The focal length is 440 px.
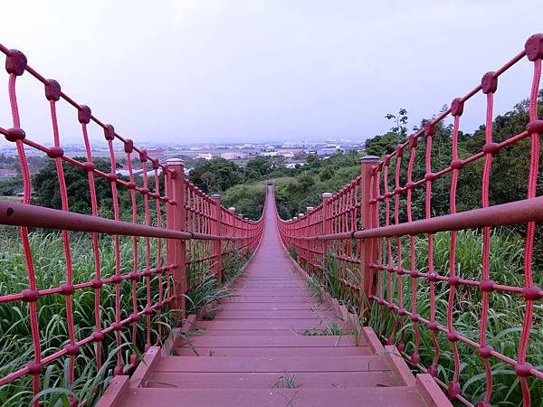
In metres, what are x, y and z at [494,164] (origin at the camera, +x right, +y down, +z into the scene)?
(3.86, -0.68, 7.53)

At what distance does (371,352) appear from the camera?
221 cm

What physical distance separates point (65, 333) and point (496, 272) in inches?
139

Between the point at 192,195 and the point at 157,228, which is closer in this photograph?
the point at 157,228

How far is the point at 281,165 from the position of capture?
2464 inches

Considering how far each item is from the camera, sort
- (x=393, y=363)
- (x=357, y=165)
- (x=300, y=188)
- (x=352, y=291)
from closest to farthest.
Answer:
(x=393, y=363) < (x=352, y=291) < (x=357, y=165) < (x=300, y=188)

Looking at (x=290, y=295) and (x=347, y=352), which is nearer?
(x=347, y=352)

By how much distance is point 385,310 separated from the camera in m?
2.36

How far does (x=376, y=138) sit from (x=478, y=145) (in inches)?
367

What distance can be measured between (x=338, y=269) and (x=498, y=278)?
5.00ft

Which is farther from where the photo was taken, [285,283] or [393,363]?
[285,283]

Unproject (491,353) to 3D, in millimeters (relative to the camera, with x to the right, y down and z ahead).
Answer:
(684, 465, 1352)

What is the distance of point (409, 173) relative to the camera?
209 cm

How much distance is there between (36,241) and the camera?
3922 mm

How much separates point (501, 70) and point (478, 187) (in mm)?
7297

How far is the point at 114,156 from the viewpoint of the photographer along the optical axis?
194cm

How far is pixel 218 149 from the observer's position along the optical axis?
46.0 meters

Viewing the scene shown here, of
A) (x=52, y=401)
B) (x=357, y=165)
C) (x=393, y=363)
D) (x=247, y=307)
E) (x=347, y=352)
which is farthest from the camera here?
(x=357, y=165)

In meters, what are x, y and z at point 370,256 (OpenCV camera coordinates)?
(0.60, 0.32, 2.63)

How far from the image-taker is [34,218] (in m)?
1.10

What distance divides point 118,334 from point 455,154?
1534 mm

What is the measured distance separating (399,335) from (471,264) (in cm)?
226

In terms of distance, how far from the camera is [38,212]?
112 cm
